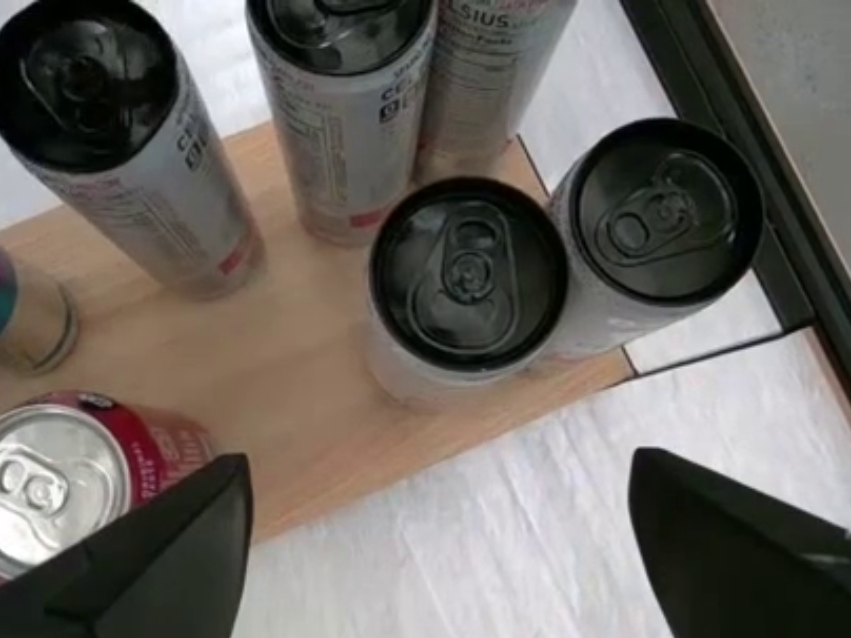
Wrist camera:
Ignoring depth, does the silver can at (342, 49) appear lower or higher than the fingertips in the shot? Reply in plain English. The silver can at (342, 49) is higher in the shot.
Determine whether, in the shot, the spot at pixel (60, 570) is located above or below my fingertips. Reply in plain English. In the shot, the spot at pixel (60, 570) is below the fingertips.
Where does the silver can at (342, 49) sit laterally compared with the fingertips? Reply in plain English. About 21 millimeters left, I think.
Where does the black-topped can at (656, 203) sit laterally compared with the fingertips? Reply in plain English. About 65 millimeters right, I think.
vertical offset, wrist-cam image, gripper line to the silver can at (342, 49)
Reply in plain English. Estimate: 76 millimeters up.
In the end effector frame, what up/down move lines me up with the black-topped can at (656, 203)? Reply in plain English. Go 36 millimeters up.
